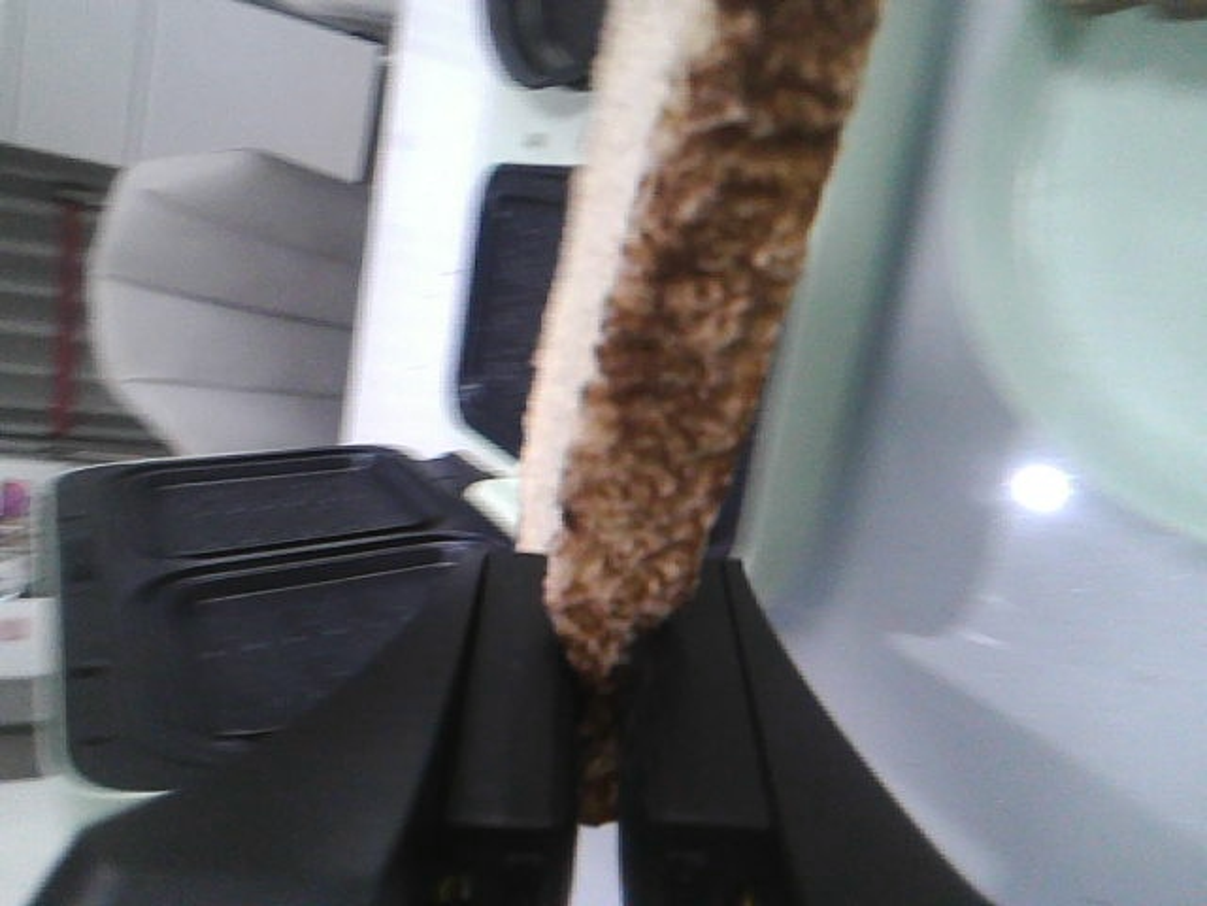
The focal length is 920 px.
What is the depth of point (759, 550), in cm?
29.3
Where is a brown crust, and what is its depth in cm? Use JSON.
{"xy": [744, 146], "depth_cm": 7.2}
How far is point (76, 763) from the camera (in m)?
0.24
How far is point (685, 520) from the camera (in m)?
0.09
